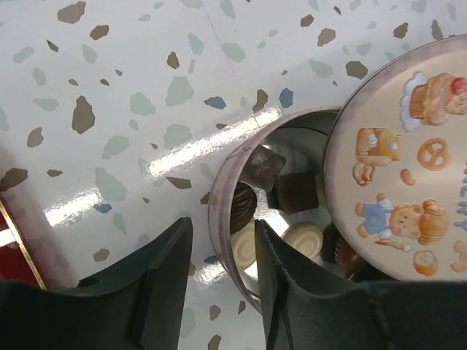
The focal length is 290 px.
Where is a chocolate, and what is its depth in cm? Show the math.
Position in the image: (244, 202)
Edges: (240, 229), (247, 185)
Apparent span = sqrt((247 - 240)^2 + (229 - 185)^2) = 45 px
Actual span ≈ 3.0 cm
Distance = focal length * actual span / apparent span = 290 * 3.0 / 45 = 19.3 cm
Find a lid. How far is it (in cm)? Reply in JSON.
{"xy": [396, 156], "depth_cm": 14.6}
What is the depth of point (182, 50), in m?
0.207
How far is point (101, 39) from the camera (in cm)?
19.4
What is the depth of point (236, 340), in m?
0.208
